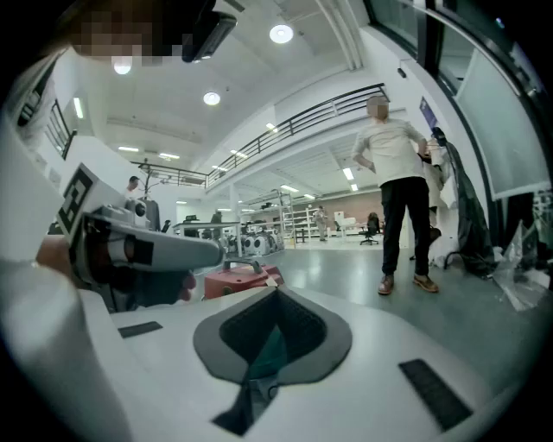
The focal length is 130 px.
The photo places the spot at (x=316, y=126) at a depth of 230 cm.
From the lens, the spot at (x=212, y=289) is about 32 cm away.
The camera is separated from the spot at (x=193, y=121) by 271 cm.
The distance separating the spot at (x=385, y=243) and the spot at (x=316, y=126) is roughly 258 cm.
